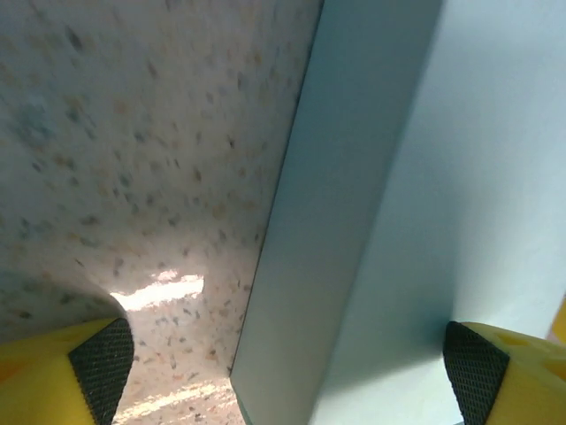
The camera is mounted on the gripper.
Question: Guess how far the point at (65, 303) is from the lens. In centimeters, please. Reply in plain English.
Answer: It's about 8.4 centimeters away.

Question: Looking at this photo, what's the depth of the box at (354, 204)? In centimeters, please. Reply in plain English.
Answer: I'd estimate 7.4 centimeters.

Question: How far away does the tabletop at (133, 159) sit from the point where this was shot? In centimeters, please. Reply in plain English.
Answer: I'd say 8.1 centimeters.

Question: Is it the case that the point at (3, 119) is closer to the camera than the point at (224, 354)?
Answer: yep

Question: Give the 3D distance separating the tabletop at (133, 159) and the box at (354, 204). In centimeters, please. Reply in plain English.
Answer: approx 5.2 centimeters

